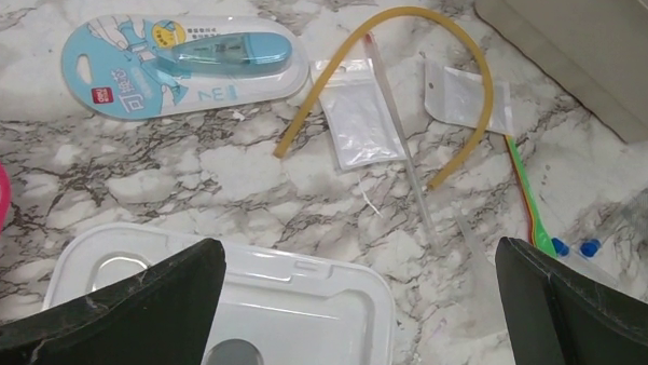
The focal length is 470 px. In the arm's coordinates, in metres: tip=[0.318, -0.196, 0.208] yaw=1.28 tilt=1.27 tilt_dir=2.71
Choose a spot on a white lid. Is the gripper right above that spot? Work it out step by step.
White lid: at (305, 306)
Where the gripper would land: (261, 310)
Offset right in the picture: about 0.029 m
Offset up in the picture: about 0.004 m
Picture right, in the arm's axes = (cos(yaw), sin(yaw)) = (cos(1.28), sin(1.28)) = (0.287, 0.958)
Picture up, in the arm's axes = (-sin(yaw), cos(yaw)) = (-0.958, 0.287)
Move = offset right * picture right + offset up * picture up = 0.029 * (0.287, 0.958) + 0.004 * (-0.958, 0.287) = (0.004, 0.029) m
New position = tip + move = (0.318, -0.196) + (0.004, 0.029) = (0.322, -0.167) m
Distance to move = sqrt(0.004^2 + 0.029^2) = 0.029 m
Lined up (within 0.02 m)? 0.029 >= 0.02, so no
